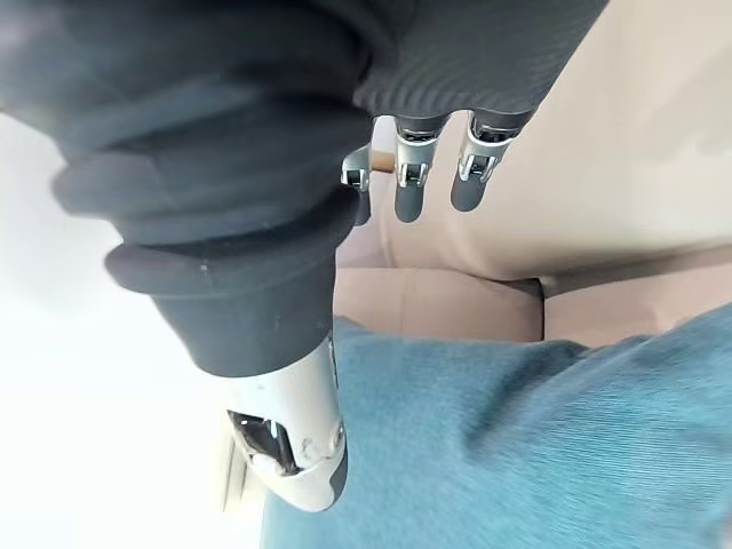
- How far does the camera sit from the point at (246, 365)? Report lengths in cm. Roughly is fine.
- 7cm
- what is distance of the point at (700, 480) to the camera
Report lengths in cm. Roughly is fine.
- 11cm
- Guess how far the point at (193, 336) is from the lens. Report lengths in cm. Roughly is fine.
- 7cm
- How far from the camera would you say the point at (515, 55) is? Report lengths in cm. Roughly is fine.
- 6cm
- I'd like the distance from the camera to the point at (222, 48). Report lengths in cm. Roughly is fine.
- 4cm
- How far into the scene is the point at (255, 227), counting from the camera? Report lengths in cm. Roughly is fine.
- 6cm
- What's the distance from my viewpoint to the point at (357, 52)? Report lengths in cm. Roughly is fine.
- 5cm
